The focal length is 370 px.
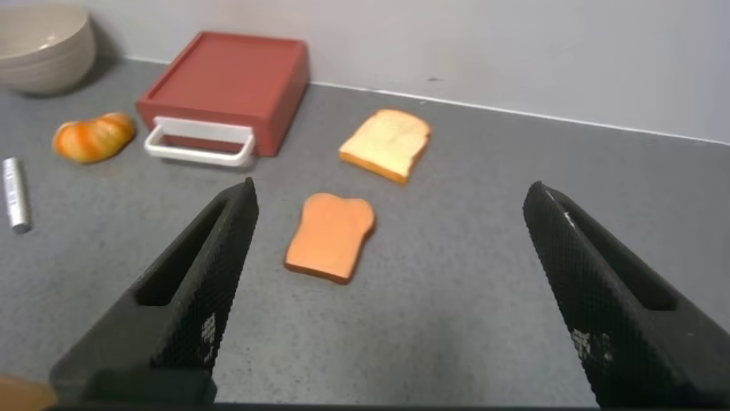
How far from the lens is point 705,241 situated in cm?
48.2

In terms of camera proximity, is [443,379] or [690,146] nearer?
[443,379]

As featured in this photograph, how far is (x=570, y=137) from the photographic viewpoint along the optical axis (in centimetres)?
60.6

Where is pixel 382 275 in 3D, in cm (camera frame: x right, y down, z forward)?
(2.4, 7.9, 44.4)

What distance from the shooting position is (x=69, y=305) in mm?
414

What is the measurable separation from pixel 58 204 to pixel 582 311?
0.625 m

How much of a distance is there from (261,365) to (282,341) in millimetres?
31

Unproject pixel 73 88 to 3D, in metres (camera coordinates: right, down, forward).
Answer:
(-0.527, -0.221, 0.669)

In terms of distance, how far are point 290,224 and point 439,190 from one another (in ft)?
0.703

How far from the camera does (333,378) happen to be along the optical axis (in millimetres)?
372

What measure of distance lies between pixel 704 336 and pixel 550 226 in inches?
1.70

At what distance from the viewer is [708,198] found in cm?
52.9

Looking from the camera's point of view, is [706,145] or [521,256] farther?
[706,145]

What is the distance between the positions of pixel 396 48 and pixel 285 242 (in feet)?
1.213

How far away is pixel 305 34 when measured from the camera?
0.624 meters

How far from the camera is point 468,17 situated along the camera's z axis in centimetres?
55.0

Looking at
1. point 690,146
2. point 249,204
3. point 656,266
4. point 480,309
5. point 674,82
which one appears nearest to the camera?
point 249,204

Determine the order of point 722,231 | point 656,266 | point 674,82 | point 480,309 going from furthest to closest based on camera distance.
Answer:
point 674,82 > point 722,231 > point 656,266 > point 480,309

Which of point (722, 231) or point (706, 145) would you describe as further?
point (706, 145)

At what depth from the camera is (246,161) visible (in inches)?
22.00

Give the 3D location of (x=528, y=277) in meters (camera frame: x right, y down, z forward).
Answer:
(0.201, 0.082, 0.445)

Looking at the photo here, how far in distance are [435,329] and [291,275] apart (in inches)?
6.94

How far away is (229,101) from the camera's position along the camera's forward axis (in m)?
0.533
